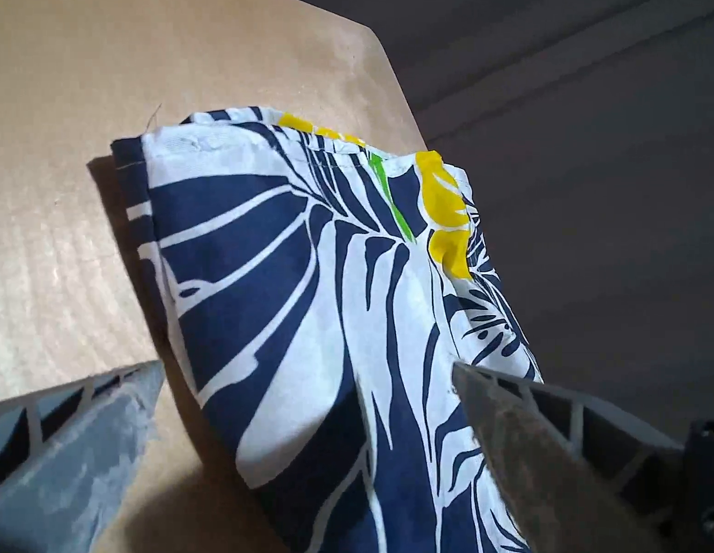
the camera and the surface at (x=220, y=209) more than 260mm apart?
no
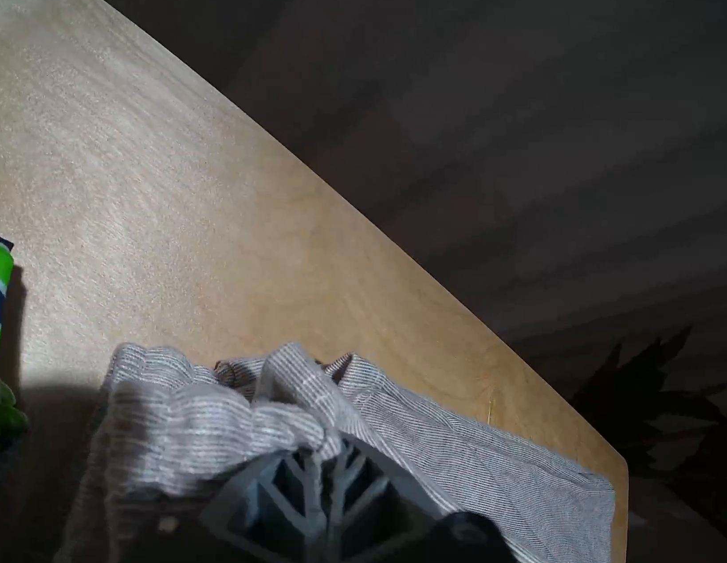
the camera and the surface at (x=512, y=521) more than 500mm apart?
no
